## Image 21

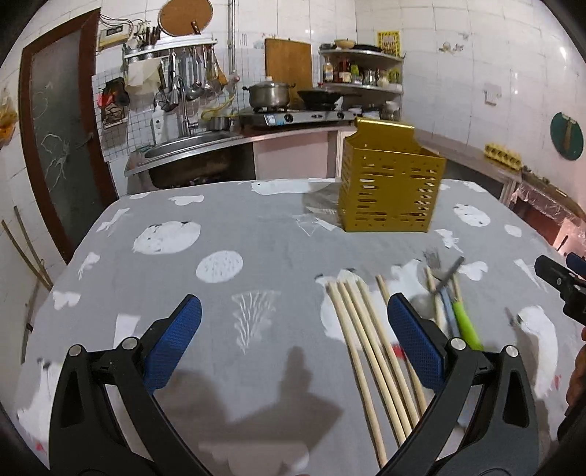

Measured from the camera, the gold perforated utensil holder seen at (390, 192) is 12.1 inches away.
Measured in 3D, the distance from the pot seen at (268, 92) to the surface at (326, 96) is 16.8 inches.
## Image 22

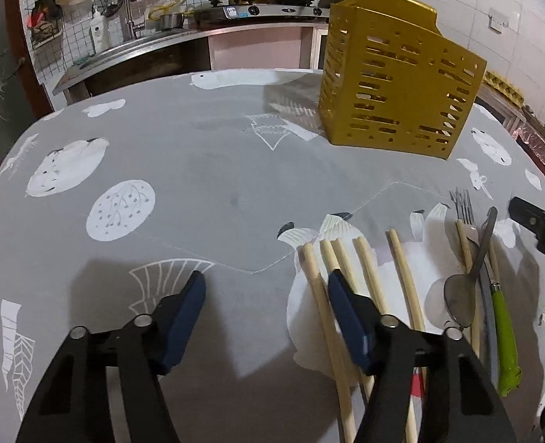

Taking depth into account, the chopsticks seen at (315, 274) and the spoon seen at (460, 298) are 4.3 inches apart.
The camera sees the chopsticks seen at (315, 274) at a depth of 5.3 inches.
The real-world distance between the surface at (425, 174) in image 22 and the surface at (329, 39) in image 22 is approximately 6.3 inches.
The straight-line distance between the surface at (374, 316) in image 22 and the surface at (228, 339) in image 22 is 2.8 inches.
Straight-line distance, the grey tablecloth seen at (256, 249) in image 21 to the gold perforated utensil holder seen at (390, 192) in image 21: 8.2 inches.
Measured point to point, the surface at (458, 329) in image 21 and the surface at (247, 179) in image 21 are 45.3 inches apart.
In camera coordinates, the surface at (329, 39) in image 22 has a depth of 7.0 inches.
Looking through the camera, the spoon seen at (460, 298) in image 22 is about 4.7 inches away.
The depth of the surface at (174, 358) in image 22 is 2.6 inches.
